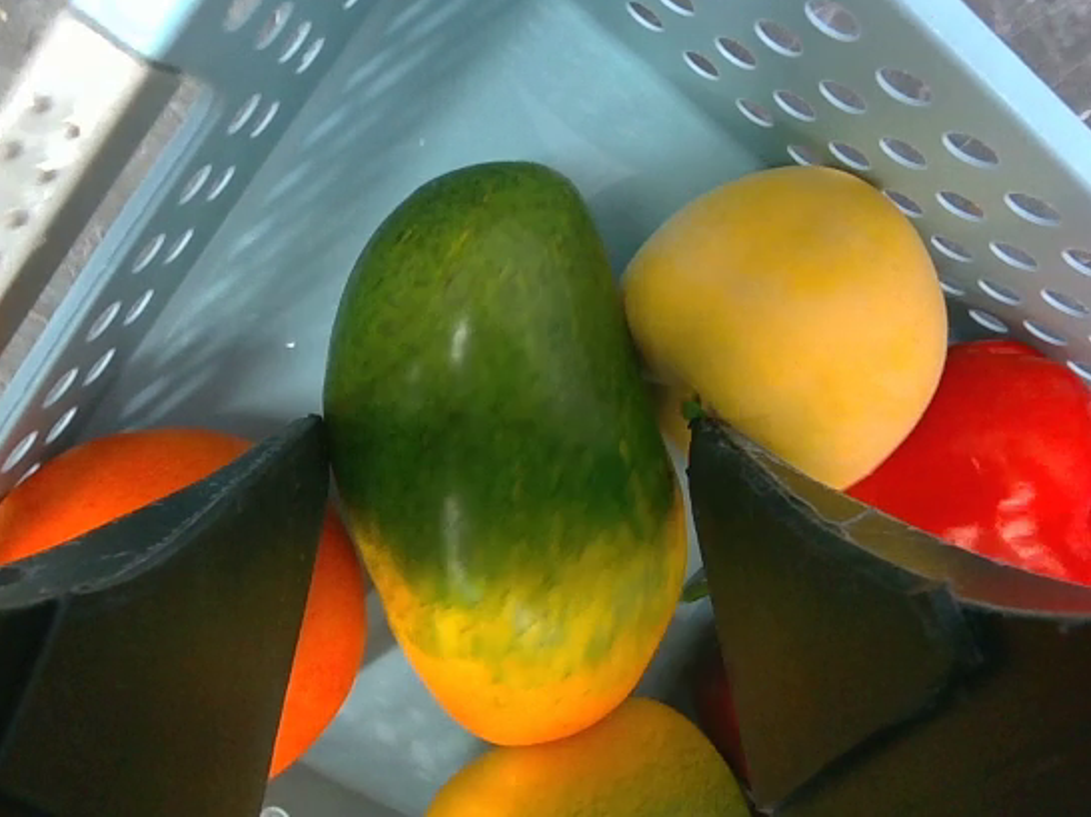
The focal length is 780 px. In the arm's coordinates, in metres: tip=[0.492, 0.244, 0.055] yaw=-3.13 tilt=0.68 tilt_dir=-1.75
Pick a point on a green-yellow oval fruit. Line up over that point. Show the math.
Green-yellow oval fruit: at (508, 486)
Where the gripper would land: (505, 428)
Gap right in the image ~ -0.003 m
Gap up in the image ~ -0.003 m
Image right, in the arm's axes = (cos(yaw), sin(yaw)) = (cos(-3.13), sin(-3.13)) = (-1.000, -0.012)
Image up, in the arm's axes = (-sin(yaw), cos(yaw)) = (0.012, -1.000)
Move = gap right * image right + gap up * image up = -0.003 * (-1.000, -0.012) + (-0.003) * (0.012, -1.000) = (0.003, 0.003) m
New position = tip + move = (0.492, 0.244) + (0.003, 0.003) = (0.495, 0.247) m
Length of the move = sqrt(0.003**2 + 0.003**2) = 0.004 m
Lined up already (within 0.02 m)? 0.004 < 0.02, so yes
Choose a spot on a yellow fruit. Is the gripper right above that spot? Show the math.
Yellow fruit: at (784, 298)
Where the gripper would land: (505, 428)
Gap right in the image ~ 0.042 m
Gap up in the image ~ 0.028 m
Image right, in the arm's axes = (cos(yaw), sin(yaw)) = (cos(-3.13), sin(-3.13)) = (-1.000, -0.012)
Image up, in the arm's axes = (-sin(yaw), cos(yaw)) = (0.012, -1.000)
Move = gap right * image right + gap up * image up = 0.042 * (-1.000, -0.012) + 0.028 * (0.012, -1.000) = (-0.042, -0.029) m
New position = tip + move = (0.492, 0.244) + (-0.042, -0.029) = (0.450, 0.215) m
Length of the move = sqrt((-0.042)**2 + (-0.029)**2) = 0.051 m
Lined up (within 0.02 m)? 0.051 >= 0.02, so no
